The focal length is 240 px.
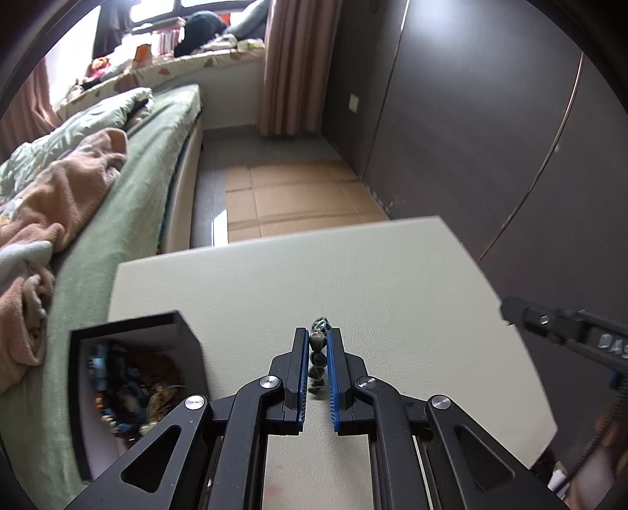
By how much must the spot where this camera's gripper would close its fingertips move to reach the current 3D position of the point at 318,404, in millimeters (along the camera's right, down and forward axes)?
(2, 67, 38)

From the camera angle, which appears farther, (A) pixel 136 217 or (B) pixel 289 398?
(A) pixel 136 217

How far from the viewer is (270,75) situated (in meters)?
1.024

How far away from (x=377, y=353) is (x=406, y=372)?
0.105 ft

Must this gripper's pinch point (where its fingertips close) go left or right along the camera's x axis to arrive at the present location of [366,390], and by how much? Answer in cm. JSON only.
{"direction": "right", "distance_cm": 1.8}

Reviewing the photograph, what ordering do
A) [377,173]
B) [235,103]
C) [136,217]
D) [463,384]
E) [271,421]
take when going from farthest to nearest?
[235,103]
[377,173]
[136,217]
[463,384]
[271,421]

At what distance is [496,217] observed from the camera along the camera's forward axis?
52.1 centimetres

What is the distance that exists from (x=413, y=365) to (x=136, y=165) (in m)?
0.580

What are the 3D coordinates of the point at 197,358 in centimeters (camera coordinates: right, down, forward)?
(-8.9, 6.4, 15.7)

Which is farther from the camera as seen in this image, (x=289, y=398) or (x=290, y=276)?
(x=290, y=276)

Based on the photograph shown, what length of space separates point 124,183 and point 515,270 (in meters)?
0.921

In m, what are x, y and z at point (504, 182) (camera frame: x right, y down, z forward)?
(0.502, -0.241, 0.465)

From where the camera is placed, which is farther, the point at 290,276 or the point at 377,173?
the point at 377,173

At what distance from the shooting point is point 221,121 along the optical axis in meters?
1.302

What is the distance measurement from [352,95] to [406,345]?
134.3cm

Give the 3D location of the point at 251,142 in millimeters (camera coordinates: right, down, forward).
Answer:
(-423, -862, 1387)

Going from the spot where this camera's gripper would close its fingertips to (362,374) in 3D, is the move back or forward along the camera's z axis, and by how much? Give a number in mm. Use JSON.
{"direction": "back", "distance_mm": 40}

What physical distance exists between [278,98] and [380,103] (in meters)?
0.660

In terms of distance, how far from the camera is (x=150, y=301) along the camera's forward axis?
19.8 centimetres

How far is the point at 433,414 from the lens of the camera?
2.45 inches

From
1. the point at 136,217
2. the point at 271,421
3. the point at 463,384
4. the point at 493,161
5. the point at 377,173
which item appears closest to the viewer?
the point at 271,421

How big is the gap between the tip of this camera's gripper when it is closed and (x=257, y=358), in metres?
0.081

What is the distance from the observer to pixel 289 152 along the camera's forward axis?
1.337 meters

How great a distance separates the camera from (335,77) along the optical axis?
114.4 centimetres

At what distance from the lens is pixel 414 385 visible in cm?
18.3

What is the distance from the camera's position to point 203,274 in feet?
0.743
